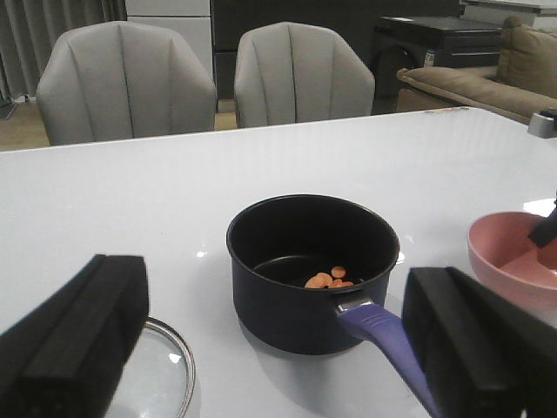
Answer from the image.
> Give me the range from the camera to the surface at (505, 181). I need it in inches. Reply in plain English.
The camera sees the surface at (505, 181) at a depth of 29 in.
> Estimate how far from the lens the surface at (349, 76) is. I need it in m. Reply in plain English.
The distance between the lens and the surface at (349, 76) is 1.38 m.
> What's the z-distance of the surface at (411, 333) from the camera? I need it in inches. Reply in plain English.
Relative to the camera, the surface at (411, 333) sits at a depth of 4 in.
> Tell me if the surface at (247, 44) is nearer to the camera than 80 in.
yes
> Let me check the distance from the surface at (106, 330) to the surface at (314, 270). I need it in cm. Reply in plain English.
The segment joining the surface at (106, 330) and the surface at (314, 270) has a length of 43 cm.
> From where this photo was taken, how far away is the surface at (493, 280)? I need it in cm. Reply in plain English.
The surface at (493, 280) appears at a camera distance of 43 cm.
